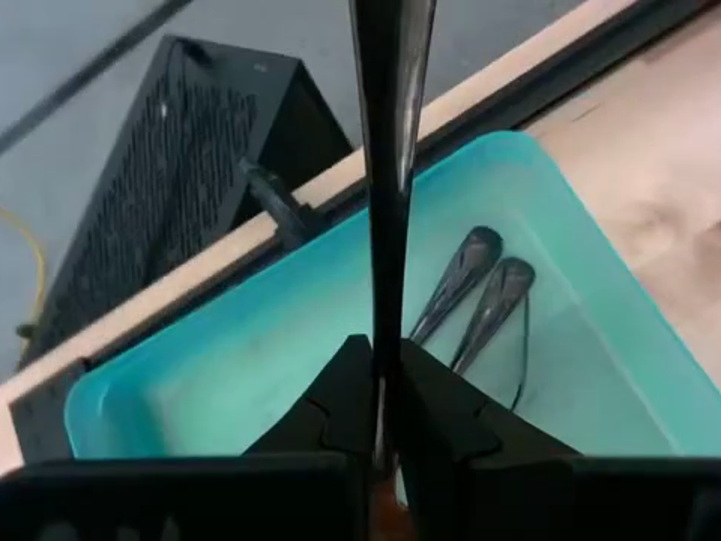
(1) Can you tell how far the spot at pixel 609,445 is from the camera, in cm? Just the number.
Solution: 23.2
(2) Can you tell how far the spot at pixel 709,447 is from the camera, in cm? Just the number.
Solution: 22.2
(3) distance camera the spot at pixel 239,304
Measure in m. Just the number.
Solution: 0.262
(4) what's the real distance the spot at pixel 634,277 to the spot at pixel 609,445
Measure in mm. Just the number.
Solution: 82
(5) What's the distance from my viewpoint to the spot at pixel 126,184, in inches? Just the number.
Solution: 26.7
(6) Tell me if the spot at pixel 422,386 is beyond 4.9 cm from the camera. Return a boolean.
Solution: true
